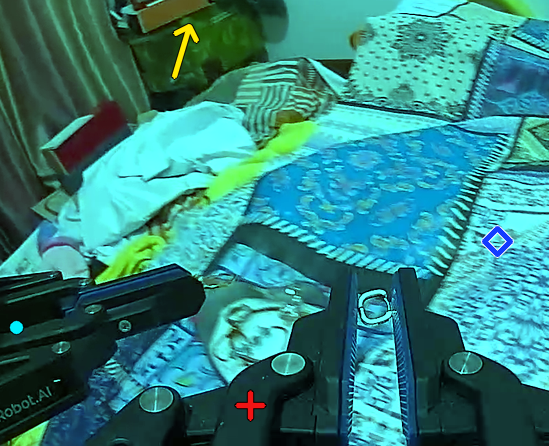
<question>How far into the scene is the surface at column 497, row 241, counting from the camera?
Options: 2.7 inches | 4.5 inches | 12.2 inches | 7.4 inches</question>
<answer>12.2 inches</answer>
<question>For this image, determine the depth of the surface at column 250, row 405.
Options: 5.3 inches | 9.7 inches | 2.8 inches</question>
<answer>2.8 inches</answer>
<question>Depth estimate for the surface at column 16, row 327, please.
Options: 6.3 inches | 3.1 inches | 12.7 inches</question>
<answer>6.3 inches</answer>
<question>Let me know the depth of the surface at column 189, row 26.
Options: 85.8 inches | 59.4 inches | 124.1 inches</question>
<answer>59.4 inches</answer>
